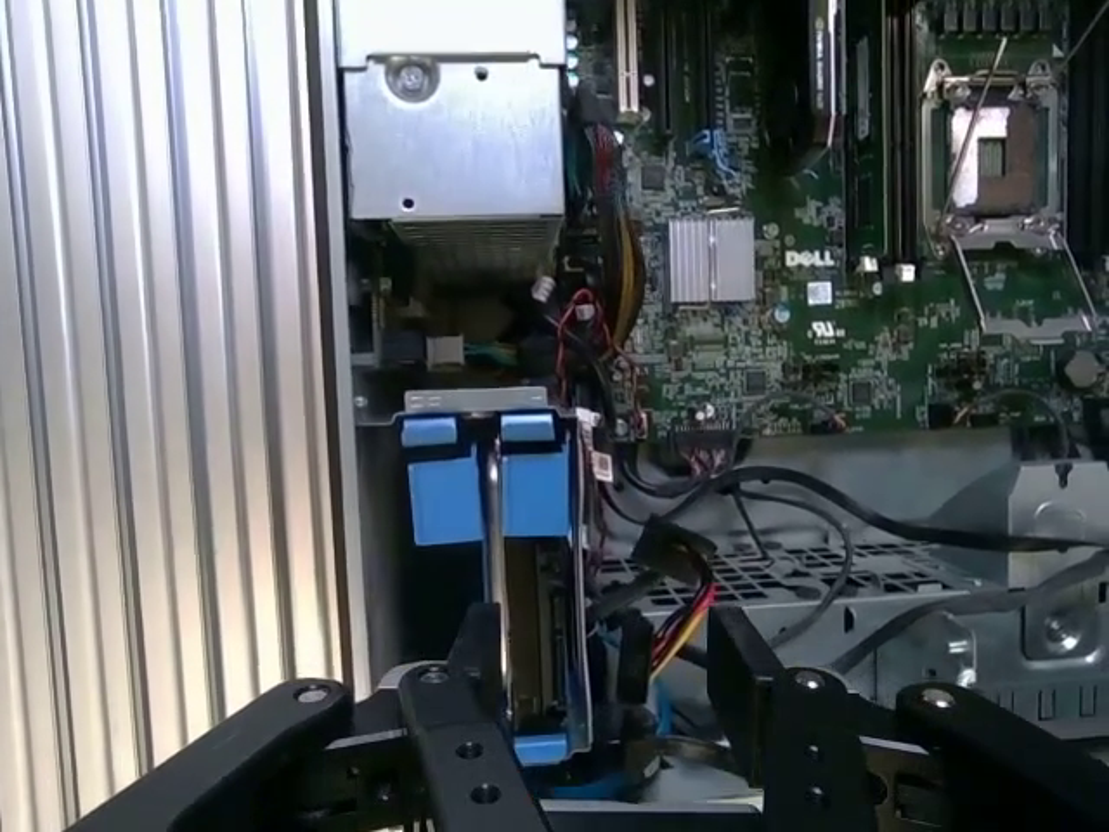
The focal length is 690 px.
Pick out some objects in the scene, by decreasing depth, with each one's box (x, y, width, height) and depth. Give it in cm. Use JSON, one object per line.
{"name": "corrugated metal panel", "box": [0, 0, 340, 832], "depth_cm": 36.6}
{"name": "green motherboard", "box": [615, 0, 494, 437], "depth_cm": 36.0}
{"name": "black RAM slot", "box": [885, 0, 35, 263], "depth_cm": 34.9}
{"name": "black RAM slot", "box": [643, 0, 73, 158], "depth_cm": 34.2}
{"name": "black RAM slot", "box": [844, 2, 50, 263], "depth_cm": 33.7}
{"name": "black cable", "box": [733, 492, 123, 158], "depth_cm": 28.2}
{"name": "black cable", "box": [828, 549, 281, 125], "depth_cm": 25.3}
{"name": "black cable", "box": [586, 570, 78, 52], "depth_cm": 24.0}

